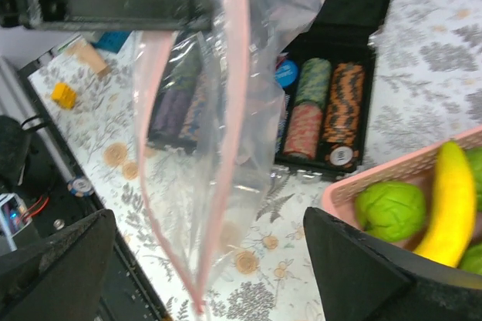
(1) Starting at the middle of the photo, does the path to the pink slotted plastic basket at column 408, row 168 head towards or away from the right border?
Solution: towards
(2) Shifting the gripper to the camera's left: is that moving closer to the yellow banana?
Solution: no
